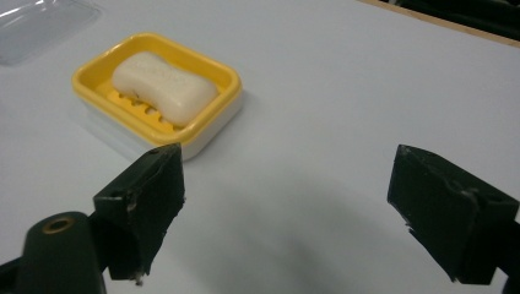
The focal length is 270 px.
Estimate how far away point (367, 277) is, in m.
0.17
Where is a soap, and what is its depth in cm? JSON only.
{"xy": [162, 83], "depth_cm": 21.1}
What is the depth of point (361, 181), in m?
0.21
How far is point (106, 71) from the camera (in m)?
0.24
